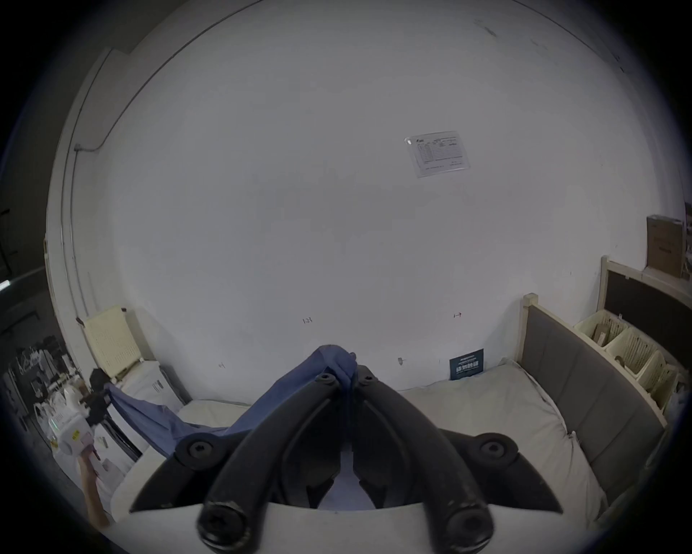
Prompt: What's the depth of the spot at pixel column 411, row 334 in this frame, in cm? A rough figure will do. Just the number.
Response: 79

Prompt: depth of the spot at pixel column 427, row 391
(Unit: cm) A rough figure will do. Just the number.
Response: 80

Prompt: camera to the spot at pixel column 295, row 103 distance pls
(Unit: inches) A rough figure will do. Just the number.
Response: 24

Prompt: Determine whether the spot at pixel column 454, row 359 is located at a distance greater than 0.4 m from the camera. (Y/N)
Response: Y

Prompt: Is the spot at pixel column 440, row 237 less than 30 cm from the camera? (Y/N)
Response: N

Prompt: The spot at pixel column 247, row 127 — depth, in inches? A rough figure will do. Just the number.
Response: 26

